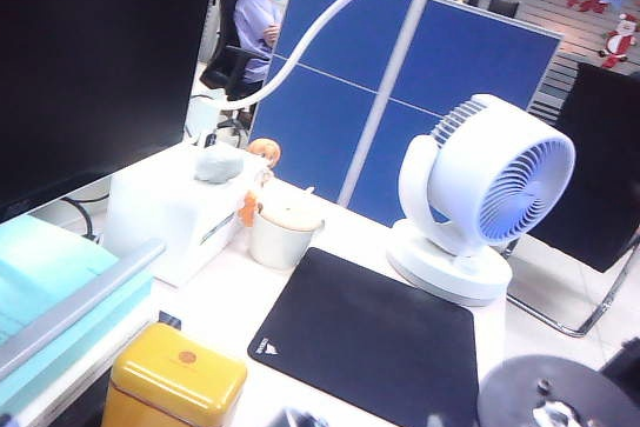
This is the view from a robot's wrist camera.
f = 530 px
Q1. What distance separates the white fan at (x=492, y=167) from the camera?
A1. Its depth is about 74.3cm.

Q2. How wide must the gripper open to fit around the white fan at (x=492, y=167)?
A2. Around 22.2cm, I'd say.

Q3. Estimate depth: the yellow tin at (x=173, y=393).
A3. 35.0cm.

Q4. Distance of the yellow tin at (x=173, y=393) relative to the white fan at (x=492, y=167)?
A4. Around 56.8cm.

